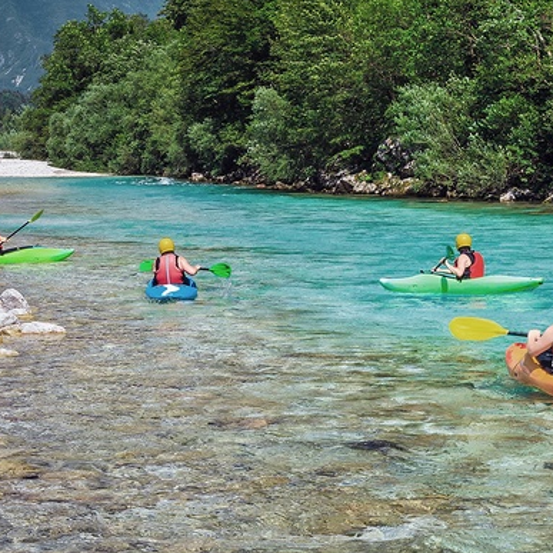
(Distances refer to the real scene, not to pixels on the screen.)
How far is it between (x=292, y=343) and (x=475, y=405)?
343 centimetres

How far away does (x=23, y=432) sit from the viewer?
8.40m

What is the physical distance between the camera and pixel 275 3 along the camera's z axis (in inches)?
2133

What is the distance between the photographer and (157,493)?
6.89 m

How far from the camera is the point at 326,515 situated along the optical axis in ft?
21.2

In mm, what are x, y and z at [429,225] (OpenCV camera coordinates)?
(3935, -1324, 27584)

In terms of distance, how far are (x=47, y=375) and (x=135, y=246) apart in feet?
46.5

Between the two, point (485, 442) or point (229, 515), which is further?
point (485, 442)

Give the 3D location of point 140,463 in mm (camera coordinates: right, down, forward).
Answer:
(-939, 1296, 7573)

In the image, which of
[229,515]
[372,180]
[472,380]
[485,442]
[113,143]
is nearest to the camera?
[229,515]

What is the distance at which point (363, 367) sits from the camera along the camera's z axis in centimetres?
1093

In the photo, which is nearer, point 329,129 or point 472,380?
point 472,380

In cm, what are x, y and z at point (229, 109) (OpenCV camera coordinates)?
(-253, -900, 5791)

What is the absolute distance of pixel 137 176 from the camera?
222ft

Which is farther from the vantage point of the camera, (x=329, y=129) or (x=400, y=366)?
(x=329, y=129)

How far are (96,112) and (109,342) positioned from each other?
223 feet

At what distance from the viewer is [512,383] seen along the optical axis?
10.0 meters

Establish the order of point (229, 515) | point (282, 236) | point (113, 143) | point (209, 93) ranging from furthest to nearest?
point (113, 143) → point (209, 93) → point (282, 236) → point (229, 515)

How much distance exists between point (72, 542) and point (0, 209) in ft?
109

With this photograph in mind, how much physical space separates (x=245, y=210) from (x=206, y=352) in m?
23.7

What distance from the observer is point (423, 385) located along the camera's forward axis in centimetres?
1009

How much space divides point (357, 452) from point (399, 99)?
115 feet

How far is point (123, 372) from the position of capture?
10.8m
